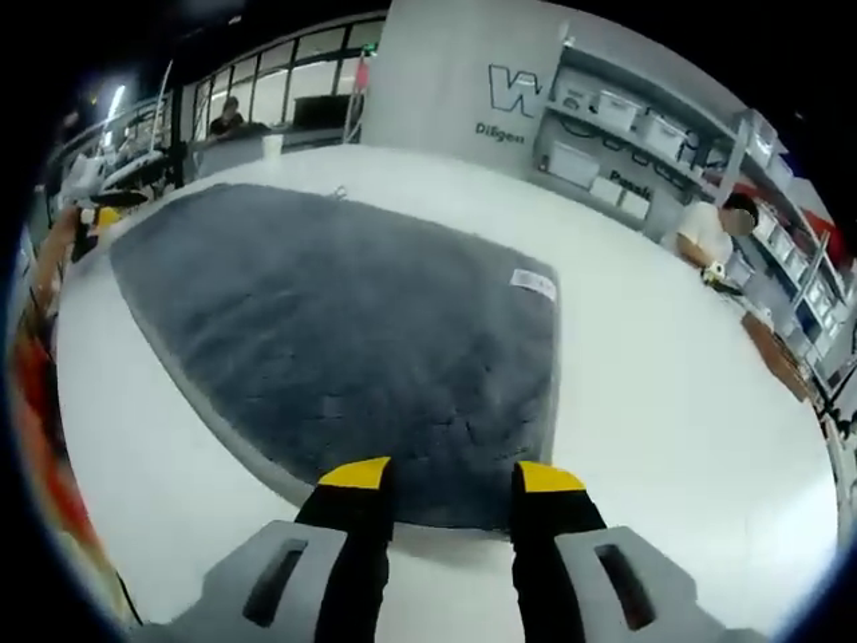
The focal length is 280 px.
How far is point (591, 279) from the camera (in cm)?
35.2
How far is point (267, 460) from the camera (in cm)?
11.2
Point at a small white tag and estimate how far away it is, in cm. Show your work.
Pixel: (528, 280)
Edge pixels: (512, 274), (556, 292)
Span in pixels = sqrt((556 - 512)^2 + (292 - 274)^2) = 48 px
Physical span ≈ 4.9 cm
Distance from the camera = focal length * physical span / span in pixels = 280 * 4.9 / 48 = 28.6 cm
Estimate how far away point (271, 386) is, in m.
0.14
